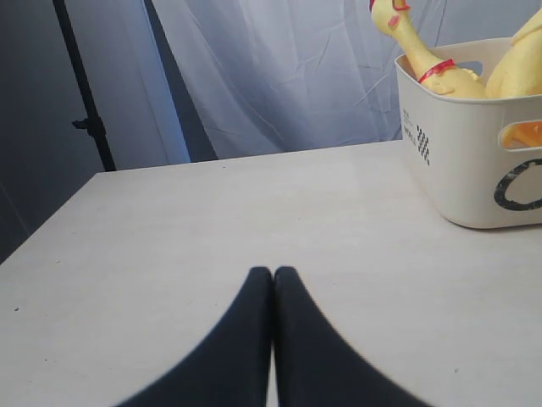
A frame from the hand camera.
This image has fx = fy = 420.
[request] From where this photo was taken, how far away is the spot at pixel x=407, y=301, in cm?
[reply] about 36.9 cm
[request] Along the viewing direction, how far away is the spot at pixel x=298, y=28, in cm?
[reply] about 76.4 cm
[request] The spot at pixel x=131, y=205 or the spot at pixel x=20, y=210: which one is nearer the camera?
[reply] the spot at pixel x=131, y=205
[request] Tell me the distance between the camera and the spot at pixel x=457, y=25. (Unit: cm)
[reply] about 71.4 cm
[request] Can you estimate how far the spot at pixel x=20, y=210 is from the spot at pixel x=298, y=28, in cm?
[reply] about 98.3 cm
